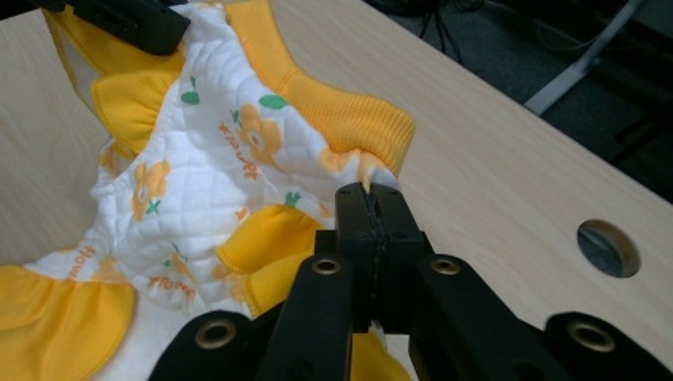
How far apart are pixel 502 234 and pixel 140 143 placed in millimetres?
255

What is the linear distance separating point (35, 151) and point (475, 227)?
355mm

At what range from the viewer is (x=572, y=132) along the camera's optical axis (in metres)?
1.197

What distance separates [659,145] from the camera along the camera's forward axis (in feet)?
3.849

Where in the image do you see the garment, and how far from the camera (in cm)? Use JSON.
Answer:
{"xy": [207, 181], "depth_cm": 14.4}

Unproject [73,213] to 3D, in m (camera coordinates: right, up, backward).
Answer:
(-0.191, -0.017, -0.250)

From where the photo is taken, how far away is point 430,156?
304mm

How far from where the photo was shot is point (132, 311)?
8.50 inches

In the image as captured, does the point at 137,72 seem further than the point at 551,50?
No

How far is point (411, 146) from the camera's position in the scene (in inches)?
12.11

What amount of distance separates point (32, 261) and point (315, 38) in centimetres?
31.4

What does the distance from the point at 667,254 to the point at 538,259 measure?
0.110m

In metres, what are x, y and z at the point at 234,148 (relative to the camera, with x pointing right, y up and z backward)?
(-0.041, 0.017, -0.139)

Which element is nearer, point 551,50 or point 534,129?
point 534,129

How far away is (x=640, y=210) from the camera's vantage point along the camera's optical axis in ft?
0.963

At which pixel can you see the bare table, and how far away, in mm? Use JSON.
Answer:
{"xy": [494, 191], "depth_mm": 291}

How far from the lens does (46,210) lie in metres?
0.249

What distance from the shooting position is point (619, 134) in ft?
3.944

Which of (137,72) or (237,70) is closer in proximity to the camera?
(237,70)

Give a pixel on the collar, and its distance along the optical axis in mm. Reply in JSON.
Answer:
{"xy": [349, 119], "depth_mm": 96}
